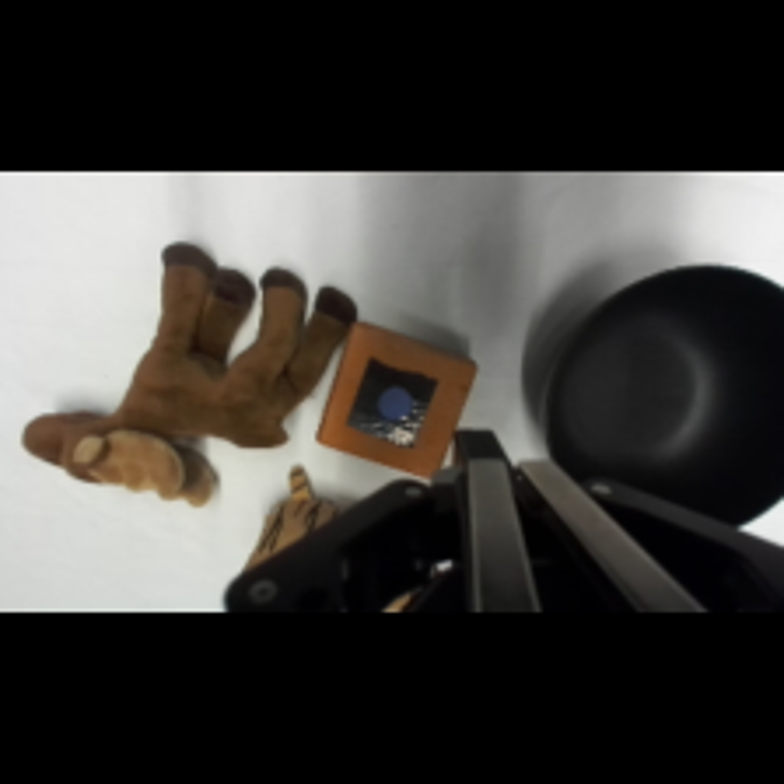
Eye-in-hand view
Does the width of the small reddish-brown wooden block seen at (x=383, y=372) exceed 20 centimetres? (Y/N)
N
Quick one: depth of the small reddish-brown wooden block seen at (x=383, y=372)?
29.1 centimetres
